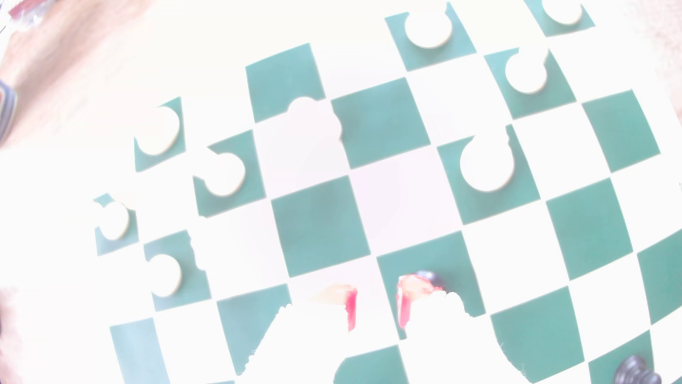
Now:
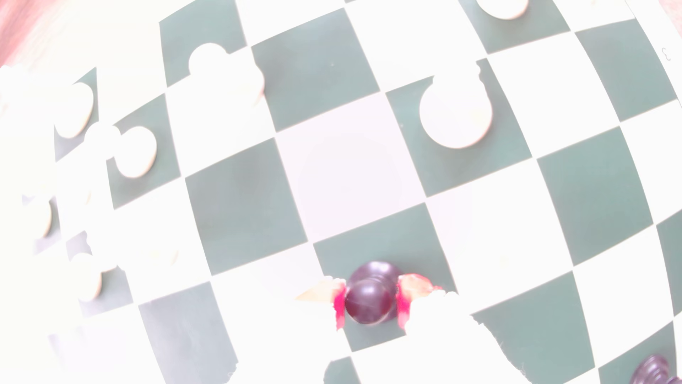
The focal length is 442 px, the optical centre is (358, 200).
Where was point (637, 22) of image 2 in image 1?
[633, 93]
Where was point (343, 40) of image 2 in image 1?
[404, 102]
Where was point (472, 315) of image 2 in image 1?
[491, 315]
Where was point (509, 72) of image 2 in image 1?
[528, 134]
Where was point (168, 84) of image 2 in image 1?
[256, 121]
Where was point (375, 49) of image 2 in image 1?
[428, 112]
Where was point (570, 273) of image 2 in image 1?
[566, 287]
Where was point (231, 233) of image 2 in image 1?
[309, 245]
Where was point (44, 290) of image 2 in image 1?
[112, 285]
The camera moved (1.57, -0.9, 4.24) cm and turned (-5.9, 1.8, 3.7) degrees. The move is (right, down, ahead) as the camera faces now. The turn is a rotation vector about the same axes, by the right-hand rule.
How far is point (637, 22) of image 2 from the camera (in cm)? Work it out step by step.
In image 1: (633, 93)
Lens distortion: too large to triangulate
Depth ≈ 12.3 cm
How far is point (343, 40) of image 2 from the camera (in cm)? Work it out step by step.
In image 1: (404, 102)
Lens distortion: too large to triangulate
Depth ≈ 13.7 cm
